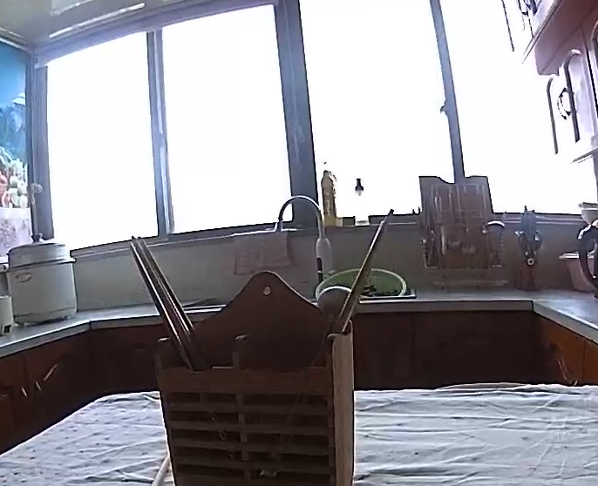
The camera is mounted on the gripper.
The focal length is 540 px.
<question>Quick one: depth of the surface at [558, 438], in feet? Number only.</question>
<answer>1.6</answer>
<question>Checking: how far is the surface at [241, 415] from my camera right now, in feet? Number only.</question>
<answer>1.3</answer>
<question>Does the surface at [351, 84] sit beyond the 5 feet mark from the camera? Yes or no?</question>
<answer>yes</answer>
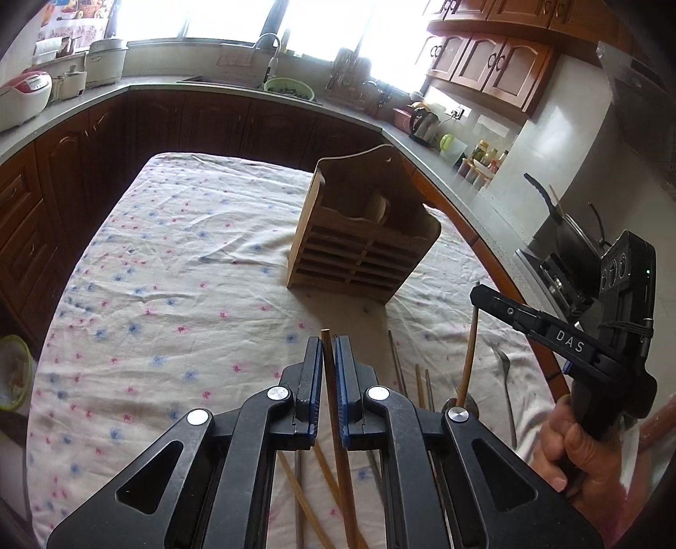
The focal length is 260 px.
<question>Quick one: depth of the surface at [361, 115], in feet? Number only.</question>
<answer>4.5</answer>
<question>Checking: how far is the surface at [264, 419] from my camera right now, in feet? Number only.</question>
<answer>0.2</answer>
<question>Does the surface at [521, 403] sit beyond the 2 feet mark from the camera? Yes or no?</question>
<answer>no</answer>
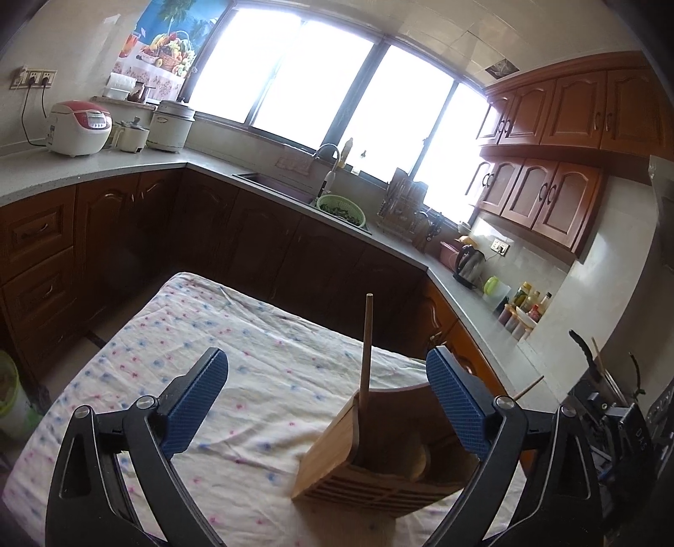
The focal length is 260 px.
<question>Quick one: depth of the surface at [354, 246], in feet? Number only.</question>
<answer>4.3</answer>
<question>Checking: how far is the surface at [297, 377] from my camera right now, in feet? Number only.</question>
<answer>1.2</answer>
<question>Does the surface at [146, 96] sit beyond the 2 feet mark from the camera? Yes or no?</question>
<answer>yes</answer>
